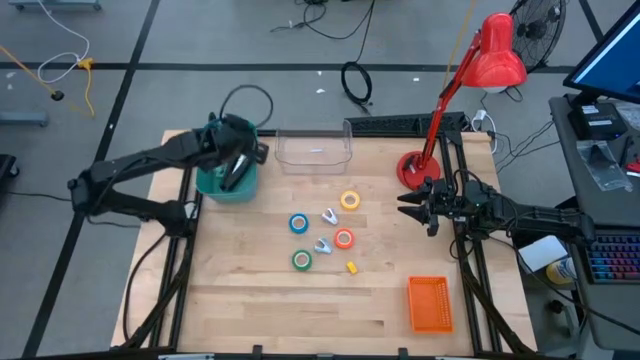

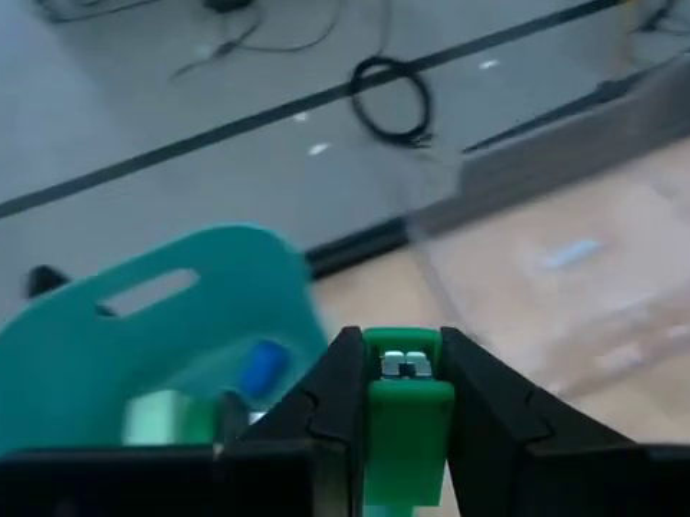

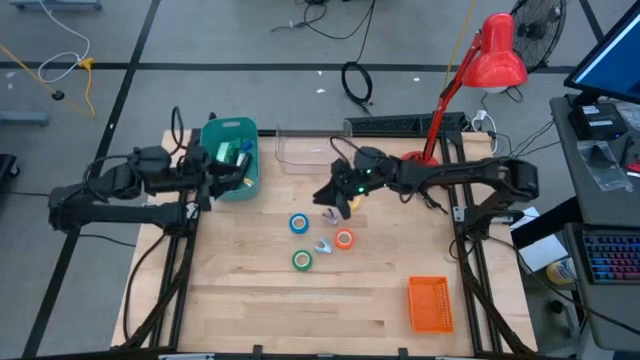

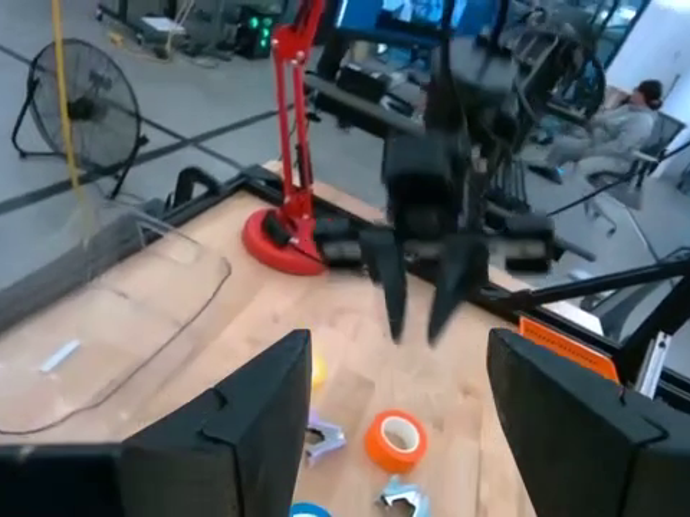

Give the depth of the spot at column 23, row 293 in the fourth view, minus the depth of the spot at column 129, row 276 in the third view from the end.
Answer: 20 centimetres
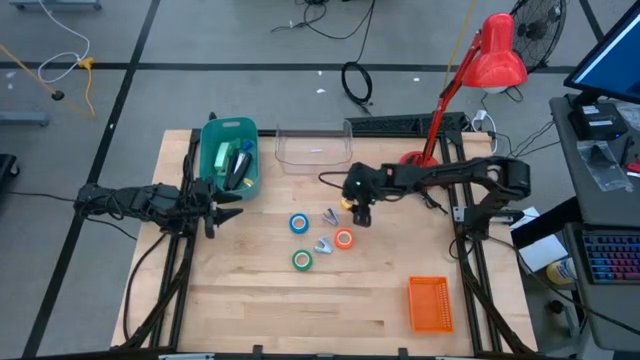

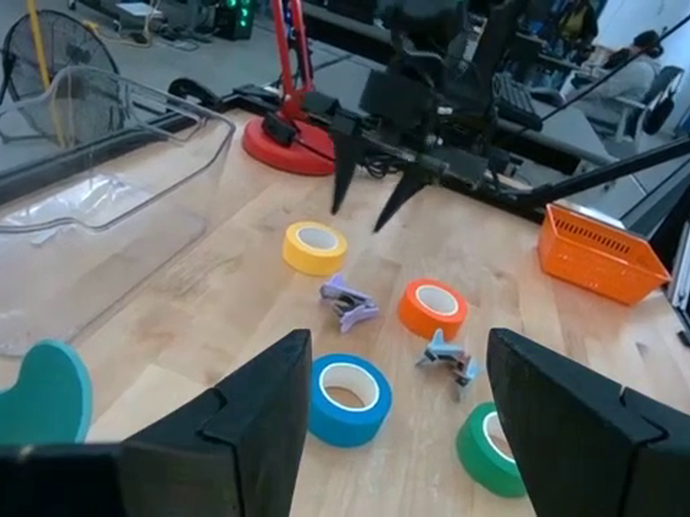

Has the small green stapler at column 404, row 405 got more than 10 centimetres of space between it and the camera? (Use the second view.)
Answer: No
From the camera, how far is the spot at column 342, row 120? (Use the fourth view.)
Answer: 112 centimetres
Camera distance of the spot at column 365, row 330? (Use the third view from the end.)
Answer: 64 centimetres
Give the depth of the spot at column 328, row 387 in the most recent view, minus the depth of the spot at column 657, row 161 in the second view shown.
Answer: -8 centimetres
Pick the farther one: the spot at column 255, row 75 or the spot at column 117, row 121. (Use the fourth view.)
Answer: The spot at column 255, row 75
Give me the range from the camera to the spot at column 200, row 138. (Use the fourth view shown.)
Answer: 306 centimetres
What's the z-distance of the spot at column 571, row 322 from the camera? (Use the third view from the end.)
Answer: 80 centimetres
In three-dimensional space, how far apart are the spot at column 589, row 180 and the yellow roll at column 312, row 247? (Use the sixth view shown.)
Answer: 50 centimetres
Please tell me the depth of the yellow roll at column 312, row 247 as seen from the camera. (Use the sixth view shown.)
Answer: 45 centimetres
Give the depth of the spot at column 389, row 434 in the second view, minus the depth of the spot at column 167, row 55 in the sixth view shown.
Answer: -370 centimetres
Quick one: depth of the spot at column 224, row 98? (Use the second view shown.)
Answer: 189 centimetres
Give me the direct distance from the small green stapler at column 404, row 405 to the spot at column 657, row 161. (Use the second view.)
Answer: 43 centimetres
